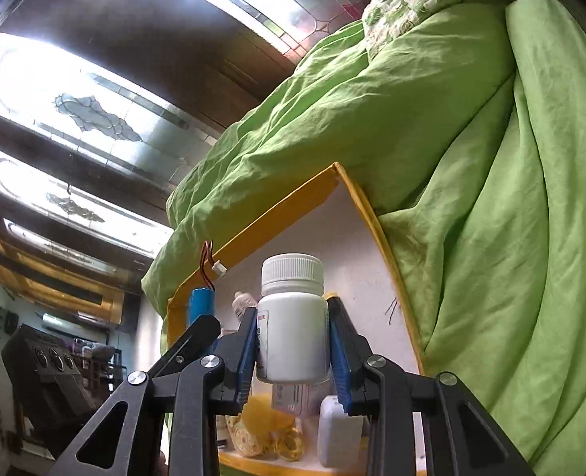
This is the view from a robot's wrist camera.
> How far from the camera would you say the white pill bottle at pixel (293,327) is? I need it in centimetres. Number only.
10
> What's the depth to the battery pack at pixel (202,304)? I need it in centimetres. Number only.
16
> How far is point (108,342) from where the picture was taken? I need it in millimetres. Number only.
2991
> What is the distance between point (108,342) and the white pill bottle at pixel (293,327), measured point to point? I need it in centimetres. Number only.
456
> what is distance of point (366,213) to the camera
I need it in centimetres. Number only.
15
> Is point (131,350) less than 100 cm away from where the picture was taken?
No.
